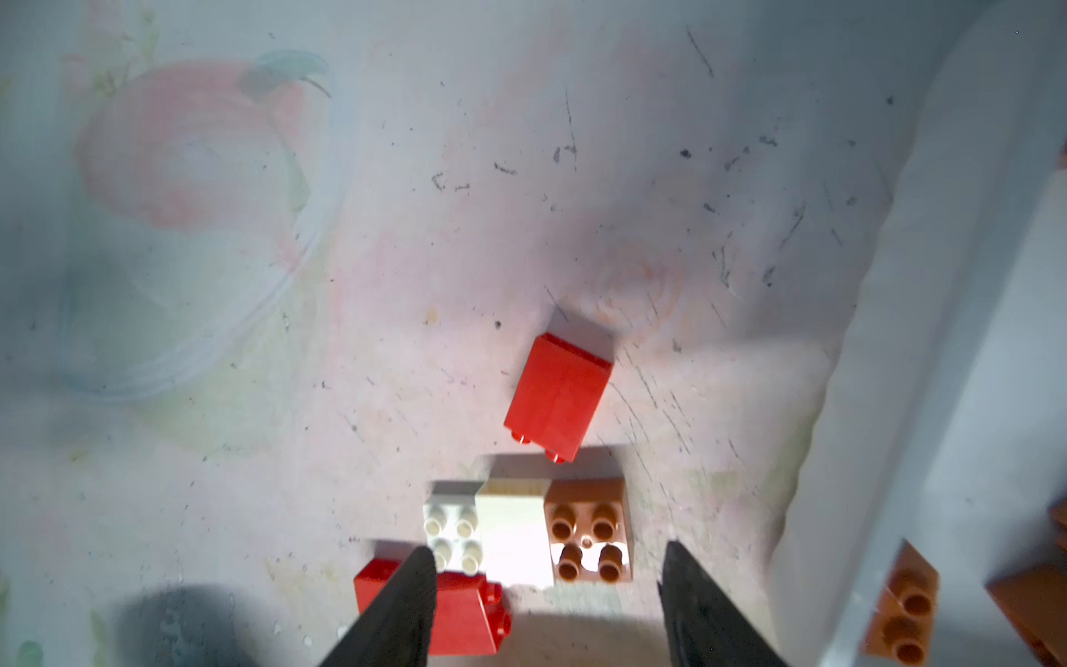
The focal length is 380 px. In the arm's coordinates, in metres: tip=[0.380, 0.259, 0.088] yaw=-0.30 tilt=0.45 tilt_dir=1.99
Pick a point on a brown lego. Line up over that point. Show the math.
Brown lego: pixel (583, 503)
Where the gripper would land: (588, 448)
Gap right in the image ≈ 0.001 m
Gap up in the image ≈ -0.014 m
Image right, in the arm's axes = (cos(yaw), sin(yaw)) = (cos(-0.30), sin(-0.30)) = (0.955, -0.296)
Image up, in the arm's axes = (-sin(yaw), cos(yaw)) = (0.296, 0.955)
Move = gap right · image right + gap up · image up = 0.001 · (0.955, -0.296) + (-0.014) · (0.296, 0.955) = (-0.003, -0.014) m
Target = tip + move = (0.380, 0.259) + (-0.003, -0.014) = (0.377, 0.245) m
Length of the move = √((-0.003)² + (-0.014)²) = 0.014 m
Lined up before moving (within 0.02 m)? 0.014 < 0.02, so yes
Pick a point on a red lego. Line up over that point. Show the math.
Red lego: pixel (561, 387)
Where the gripper would land: (588, 448)
Gap right in the image ≈ -0.009 m
Gap up in the image ≈ 0.028 m
Image right, in the arm's axes = (cos(yaw), sin(yaw)) = (cos(-0.30), sin(-0.30)) = (0.955, -0.296)
Image up, in the arm's axes = (-sin(yaw), cos(yaw)) = (0.296, 0.955)
Move = gap right · image right + gap up · image up = -0.009 · (0.955, -0.296) + 0.028 · (0.296, 0.955) = (0.000, 0.029) m
Target = tip + move = (0.380, 0.259) + (0.000, 0.029) = (0.380, 0.288) m
Length of the move = √(0.000² + 0.029²) = 0.029 m
Lined up before moving (within 0.02 m)? 0.029 ≥ 0.02, so no
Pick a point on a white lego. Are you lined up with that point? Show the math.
White lego: pixel (509, 501)
Where the gripper would land: (588, 448)
Gap right in the image ≈ -0.030 m
Gap up in the image ≈ -0.020 m
Image right, in the arm's axes = (cos(yaw), sin(yaw)) = (cos(-0.30), sin(-0.30)) = (0.955, -0.296)
Image up, in the arm's axes = (-sin(yaw), cos(yaw)) = (0.296, 0.955)
Move = gap right · image right + gap up · image up = -0.030 · (0.955, -0.296) + (-0.020) · (0.296, 0.955) = (-0.035, -0.010) m
Target = tip + move = (0.380, 0.259) + (-0.035, -0.010) = (0.345, 0.249) m
Length of the move = √((-0.035)² + (-0.010)²) = 0.036 m
Lined up (within 0.02 m)? 0.036 ≥ 0.02, so no
